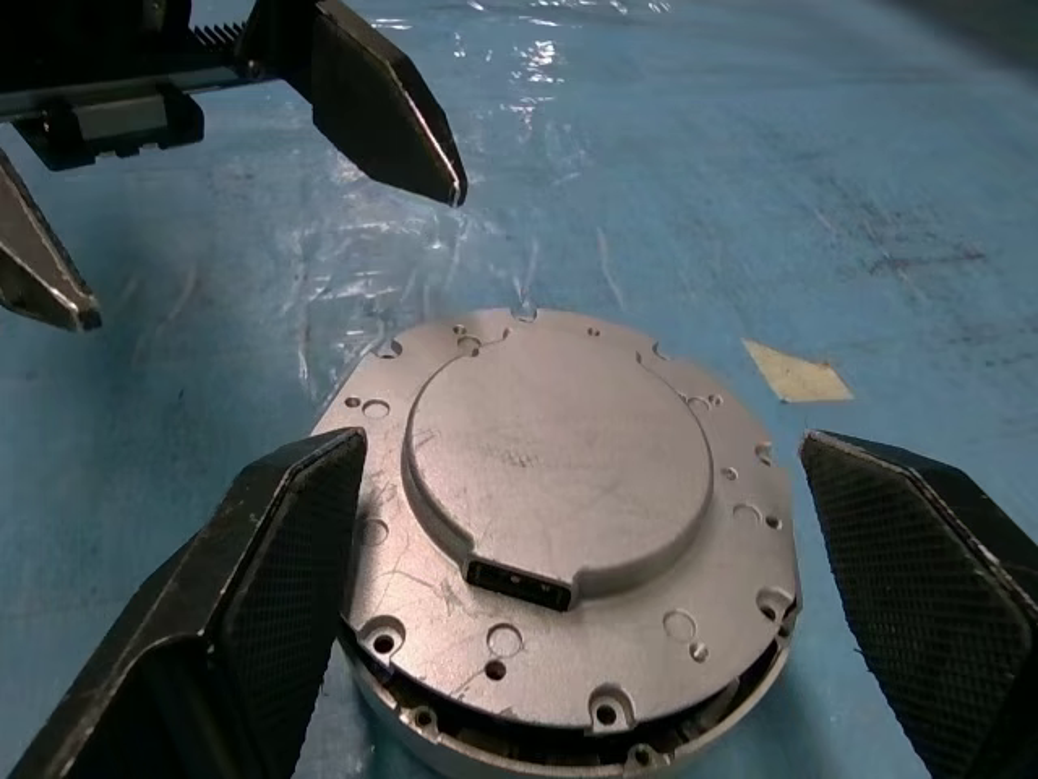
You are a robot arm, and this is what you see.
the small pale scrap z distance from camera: 20.0 centimeters
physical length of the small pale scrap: 2.9 centimeters
